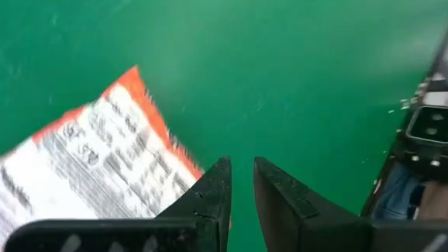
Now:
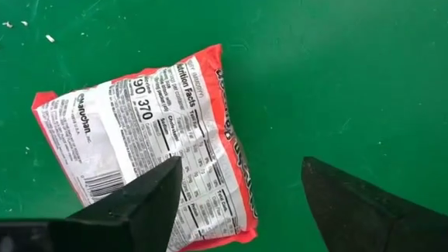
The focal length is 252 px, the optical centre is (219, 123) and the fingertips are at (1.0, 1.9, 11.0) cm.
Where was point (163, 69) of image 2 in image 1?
[90, 106]
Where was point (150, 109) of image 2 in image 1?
[94, 152]
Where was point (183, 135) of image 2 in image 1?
[136, 163]
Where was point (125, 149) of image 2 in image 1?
[82, 201]
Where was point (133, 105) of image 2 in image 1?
[72, 155]
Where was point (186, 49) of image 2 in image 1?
[101, 82]
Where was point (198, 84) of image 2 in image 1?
[131, 109]
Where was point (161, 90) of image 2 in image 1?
[97, 128]
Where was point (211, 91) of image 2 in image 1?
[146, 111]
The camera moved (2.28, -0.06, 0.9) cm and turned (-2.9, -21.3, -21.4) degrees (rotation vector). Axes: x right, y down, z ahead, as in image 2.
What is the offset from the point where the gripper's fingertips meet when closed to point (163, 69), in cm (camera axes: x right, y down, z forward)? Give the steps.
In image 1: (90, 106)
Lens distortion: small
With the camera's turn undone = (90, 106) rotated by (2.9, 21.3, 21.4) degrees = (206, 70)
Disparity in x = 206 − 163 = 43 px
Pixels from centre = 206 − 219 = -13 px
Depth = (focal length × move right − pixels from centre × move ahead) / disparity = (252 × 2.28 − (-13) × 0.9) / 43 = (574.56 − (-11.7)) / 43 = 586.26 / 43 = 13.6 cm
Right of the camera = (x − centre x) × depth / focal length = (163 − 219) × 13.6 / 252 = -3.0 cm
Down from the camera = (y − centre y) × depth / focal length = (69 − 123) × 13.6 / 252 = -2.9 cm
From the fingertips = (right, down, depth) − fingertips = (-3.0, -2.9, 13.6) − (1.0, 1.9, 11.0) = (-4.0, -4.8, 2.6) cm
Between the fingers? no
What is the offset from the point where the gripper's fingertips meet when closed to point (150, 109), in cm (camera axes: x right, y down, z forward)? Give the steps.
In image 1: (94, 152)
Lens distortion: small
With the camera's turn undone = (94, 152) rotated by (2.9, 21.3, 21.4) degrees = (195, 111)
Disparity in x = 195 − 150 = 45 px
Pixels from centre = 195 − 219 = -24 px
Depth = (focal length × move right − pixels from centre × move ahead) / disparity = (252 × 2.28 − (-24) × 0.9) / 45 = (574.56 − (-21.6)) / 45 = 596.16 / 45 = 13.2 cm
Right of the camera = (x − centre x) × depth / focal length = (150 − 219) × 13.2 / 252 = -3.6 cm
Down from the camera = (y − centre y) × depth / focal length = (109 − 123) × 13.2 / 252 = -0.7 cm
From the fingertips = (right, down, depth) − fingertips = (-3.6, -0.7, 13.2) − (1.0, 1.9, 11.0) = (-4.6, -2.6, 2.2) cm
Between the fingers? no
